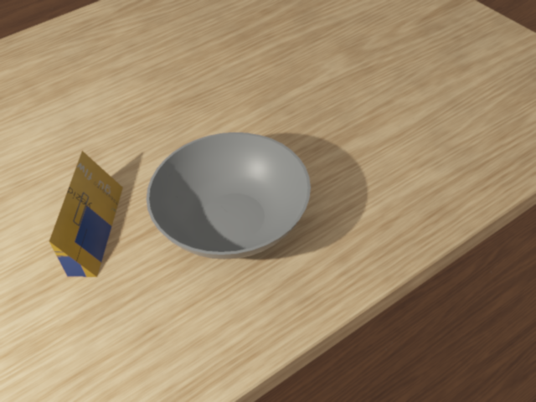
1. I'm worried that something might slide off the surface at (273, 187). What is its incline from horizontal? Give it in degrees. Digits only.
40
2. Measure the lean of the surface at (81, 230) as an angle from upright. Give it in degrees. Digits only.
28
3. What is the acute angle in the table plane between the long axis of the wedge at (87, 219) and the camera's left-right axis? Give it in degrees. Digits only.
87
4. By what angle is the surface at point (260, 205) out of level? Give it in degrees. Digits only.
4
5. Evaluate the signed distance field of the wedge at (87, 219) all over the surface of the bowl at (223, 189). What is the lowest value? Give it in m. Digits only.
0.065
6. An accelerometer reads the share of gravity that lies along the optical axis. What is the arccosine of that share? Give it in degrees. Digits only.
41
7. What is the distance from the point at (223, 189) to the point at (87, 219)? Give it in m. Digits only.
0.153
